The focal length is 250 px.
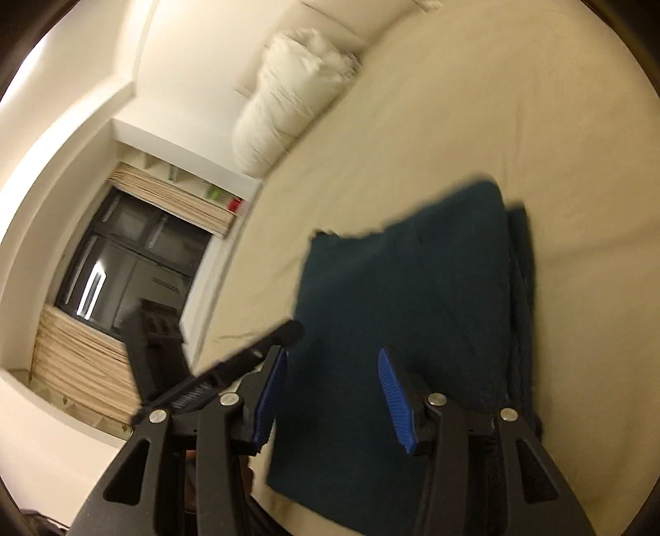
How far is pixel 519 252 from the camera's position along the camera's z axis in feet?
0.403

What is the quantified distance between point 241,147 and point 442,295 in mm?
1451

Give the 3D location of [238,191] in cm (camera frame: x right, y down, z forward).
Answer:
(-92.2, -92.4, 225.4)

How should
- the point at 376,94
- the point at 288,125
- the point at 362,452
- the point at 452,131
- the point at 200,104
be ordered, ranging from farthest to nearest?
the point at 200,104, the point at 288,125, the point at 376,94, the point at 452,131, the point at 362,452

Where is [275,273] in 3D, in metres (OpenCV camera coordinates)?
(-0.114, -0.024, 0.504)

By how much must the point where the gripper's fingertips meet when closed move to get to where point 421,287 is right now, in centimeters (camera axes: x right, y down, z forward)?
(5.6, -3.6, 2.6)

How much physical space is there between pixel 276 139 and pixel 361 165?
0.948 metres

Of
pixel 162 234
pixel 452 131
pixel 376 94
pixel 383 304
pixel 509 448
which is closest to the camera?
pixel 509 448

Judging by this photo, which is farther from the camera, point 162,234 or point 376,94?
point 162,234

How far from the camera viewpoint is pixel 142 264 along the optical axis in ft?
7.255

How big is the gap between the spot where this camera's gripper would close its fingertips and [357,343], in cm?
5.2

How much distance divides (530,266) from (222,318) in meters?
0.856

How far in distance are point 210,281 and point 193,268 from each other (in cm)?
31.9

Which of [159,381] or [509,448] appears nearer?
[509,448]

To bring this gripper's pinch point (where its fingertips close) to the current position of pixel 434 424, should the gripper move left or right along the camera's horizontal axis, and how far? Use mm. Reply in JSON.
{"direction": "right", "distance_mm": 31}

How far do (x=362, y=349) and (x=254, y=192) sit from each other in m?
2.343

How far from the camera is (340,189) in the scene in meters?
0.410

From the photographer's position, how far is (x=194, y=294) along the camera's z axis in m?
2.437

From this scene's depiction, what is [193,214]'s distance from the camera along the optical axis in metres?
2.394

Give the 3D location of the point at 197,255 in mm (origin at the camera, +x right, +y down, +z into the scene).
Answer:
(-1519, -345, 2567)

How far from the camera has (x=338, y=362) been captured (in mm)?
182

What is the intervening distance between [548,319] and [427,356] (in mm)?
75

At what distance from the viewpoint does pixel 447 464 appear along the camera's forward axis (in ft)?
0.155

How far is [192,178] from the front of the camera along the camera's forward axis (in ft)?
7.521

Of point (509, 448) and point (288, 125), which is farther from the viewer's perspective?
point (288, 125)

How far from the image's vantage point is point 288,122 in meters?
0.996

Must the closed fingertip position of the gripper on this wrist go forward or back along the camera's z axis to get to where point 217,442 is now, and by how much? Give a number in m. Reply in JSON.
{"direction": "back", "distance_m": 0.075}
